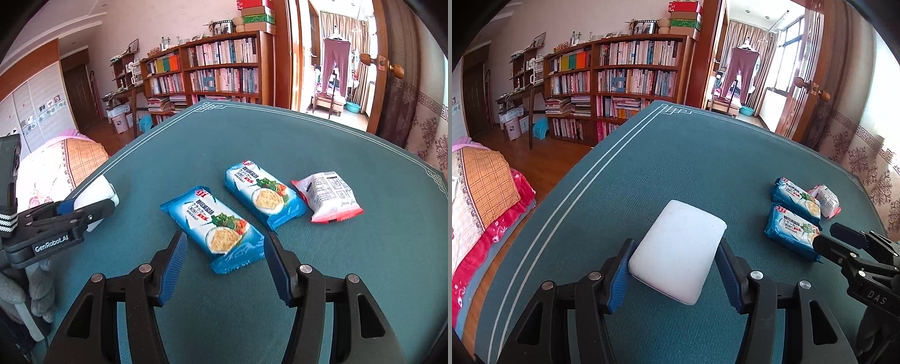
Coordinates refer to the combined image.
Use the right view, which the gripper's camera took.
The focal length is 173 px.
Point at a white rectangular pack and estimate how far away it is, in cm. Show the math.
Location: (678, 249)
Edge pixels: (646, 234), (711, 265)
Span in the image = sqrt((711 - 646)^2 + (265 - 234)^2) = 72 px
True span: about 4.4 cm
Depth = focal length * true span / span in the image = 173 * 4.4 / 72 = 10.6 cm
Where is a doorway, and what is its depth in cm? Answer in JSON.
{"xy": [742, 73], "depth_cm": 192.9}
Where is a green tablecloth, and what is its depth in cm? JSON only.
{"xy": [689, 157], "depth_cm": 25.7}
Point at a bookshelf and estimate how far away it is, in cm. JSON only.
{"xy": [625, 78], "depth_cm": 113.0}
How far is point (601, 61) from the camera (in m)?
1.051
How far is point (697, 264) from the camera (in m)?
0.095
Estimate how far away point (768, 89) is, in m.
3.212
